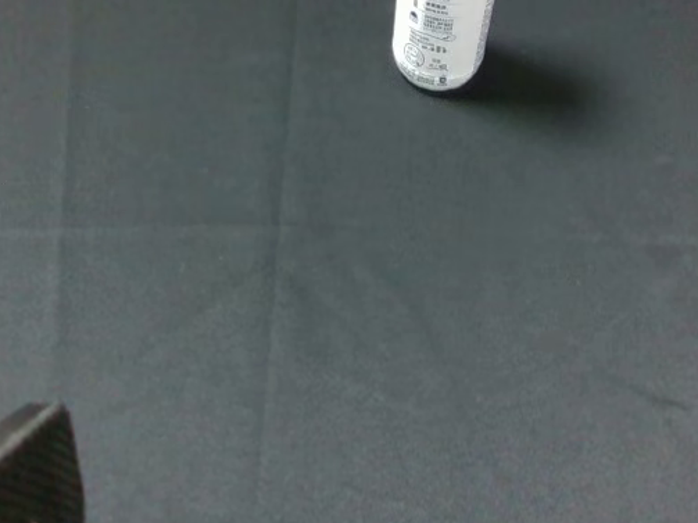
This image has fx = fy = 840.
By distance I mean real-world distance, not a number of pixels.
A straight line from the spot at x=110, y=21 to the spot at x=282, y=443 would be 25.9 centimeters long.
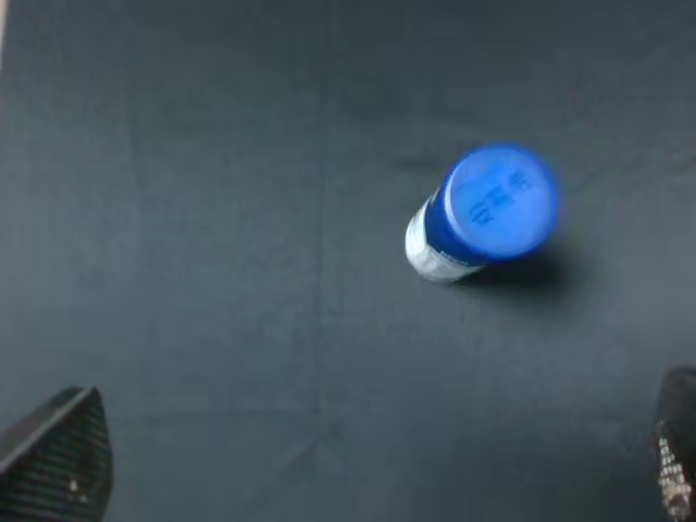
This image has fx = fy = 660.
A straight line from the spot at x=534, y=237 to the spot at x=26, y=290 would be 32.8 centimeters long.
